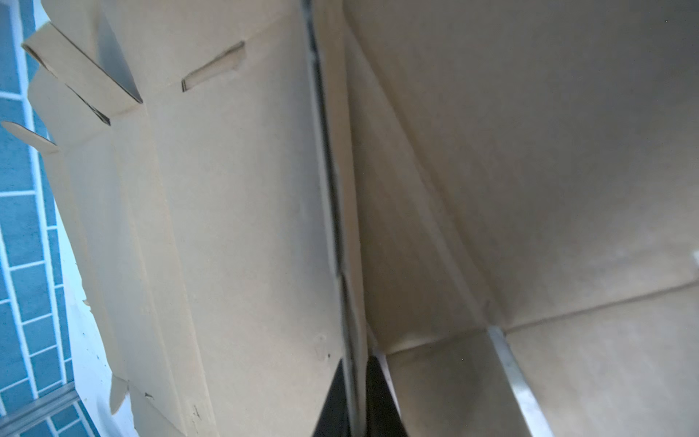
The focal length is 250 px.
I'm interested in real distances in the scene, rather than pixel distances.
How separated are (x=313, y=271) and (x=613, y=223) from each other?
0.346ft

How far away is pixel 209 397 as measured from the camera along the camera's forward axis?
194 millimetres

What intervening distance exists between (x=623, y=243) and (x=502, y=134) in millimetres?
42

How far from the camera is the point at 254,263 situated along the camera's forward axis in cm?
13.2

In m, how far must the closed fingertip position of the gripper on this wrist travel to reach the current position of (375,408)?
0.026

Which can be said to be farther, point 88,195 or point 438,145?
point 88,195

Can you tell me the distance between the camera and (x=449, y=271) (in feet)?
0.300

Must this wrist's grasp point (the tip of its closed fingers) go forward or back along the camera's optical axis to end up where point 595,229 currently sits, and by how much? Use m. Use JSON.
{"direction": "back", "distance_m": 0.025}

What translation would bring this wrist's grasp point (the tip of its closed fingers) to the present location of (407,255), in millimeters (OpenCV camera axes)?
(22, -40, 4)

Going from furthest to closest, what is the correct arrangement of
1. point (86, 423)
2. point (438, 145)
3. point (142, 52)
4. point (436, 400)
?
point (86, 423) > point (142, 52) > point (436, 400) > point (438, 145)

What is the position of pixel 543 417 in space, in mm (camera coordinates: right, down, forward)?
(65, 61, 85)

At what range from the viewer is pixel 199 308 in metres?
0.173

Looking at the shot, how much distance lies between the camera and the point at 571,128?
6.8 centimetres

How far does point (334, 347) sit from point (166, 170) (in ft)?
0.478

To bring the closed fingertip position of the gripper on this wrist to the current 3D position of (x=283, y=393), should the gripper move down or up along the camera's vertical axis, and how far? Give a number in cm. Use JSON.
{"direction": "down", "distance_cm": 4.0}

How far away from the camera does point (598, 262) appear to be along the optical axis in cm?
7.0

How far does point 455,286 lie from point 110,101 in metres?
0.241

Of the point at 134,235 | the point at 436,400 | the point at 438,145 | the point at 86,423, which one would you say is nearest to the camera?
the point at 438,145

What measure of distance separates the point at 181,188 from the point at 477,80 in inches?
6.50

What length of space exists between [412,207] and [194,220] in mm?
134

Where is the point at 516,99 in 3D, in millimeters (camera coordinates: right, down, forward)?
(47, -35, 72)

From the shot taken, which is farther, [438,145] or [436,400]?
[436,400]

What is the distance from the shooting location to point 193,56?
120 millimetres

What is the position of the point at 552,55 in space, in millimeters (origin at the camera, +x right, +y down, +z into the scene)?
(53, -44, 66)

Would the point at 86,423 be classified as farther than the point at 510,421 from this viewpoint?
Yes

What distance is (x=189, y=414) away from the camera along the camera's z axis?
0.224 m

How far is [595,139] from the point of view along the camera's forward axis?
6.6 cm
